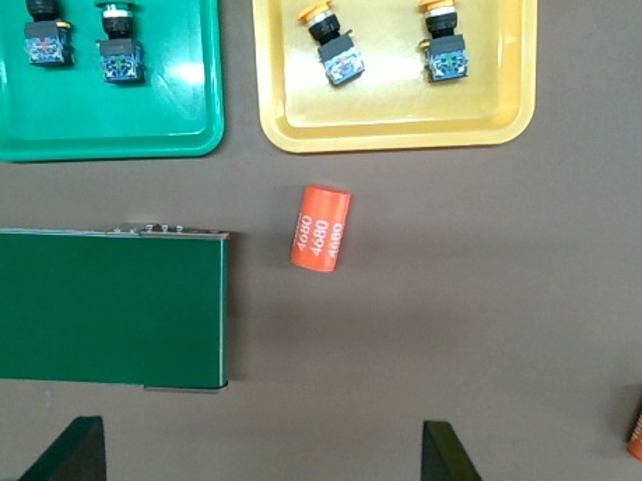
### Tell me the distance from the viewpoint to the spot at pixel [260, 476]. Answer in m. Return JSON.
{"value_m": 0.622}

### How much distance separates the camera from the spot at pixel [127, 24] in m? Return JSON.
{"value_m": 0.515}

### please estimate depth for the spot at pixel [171, 327]
Answer in m. Return JSON.
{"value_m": 0.522}

### What's the distance from my viewpoint to the spot at pixel [31, 253] in m? Return JSON.
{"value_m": 0.507}

### Looking at this photo, what's the depth of the spot at pixel [533, 192] in m? Return JSON.
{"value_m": 0.562}

